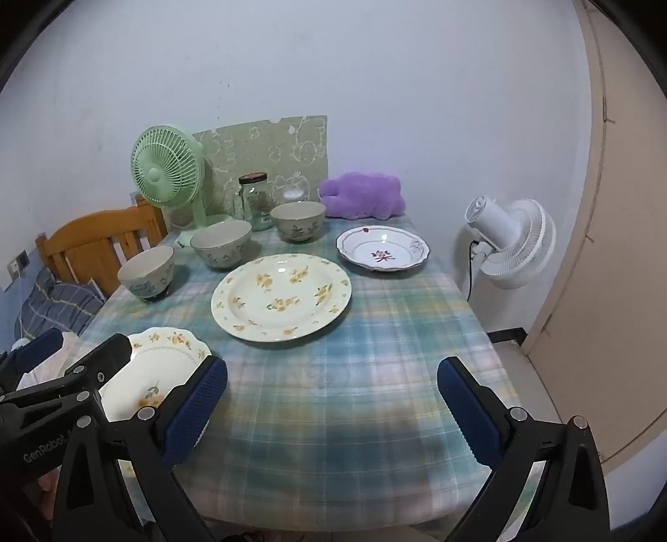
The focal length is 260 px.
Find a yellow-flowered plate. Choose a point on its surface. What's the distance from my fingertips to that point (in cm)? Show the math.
Where the fingertips would meet: pixel (333, 356), depth ≈ 12.9 cm
Yellow-flowered plate: pixel (276, 298), depth ≈ 39.8 cm
Ahead = object depth - fingertip depth = 39.8 - 12.9 = 26.9 cm
Right of the fingertips ≈ -8.7 cm
Down from the fingertips ≈ -1.6 cm
Distance = sqrt(ahead^2 + right^2 + down^2) = sqrt(26.9^2 + (-8.7)^2 + (-1.6)^2) = 28.3 cm
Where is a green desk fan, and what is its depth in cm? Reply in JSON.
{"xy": [167, 159], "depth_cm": 42.1}
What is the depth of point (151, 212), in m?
0.664
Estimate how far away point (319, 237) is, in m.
0.584
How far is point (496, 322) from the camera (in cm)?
109.6
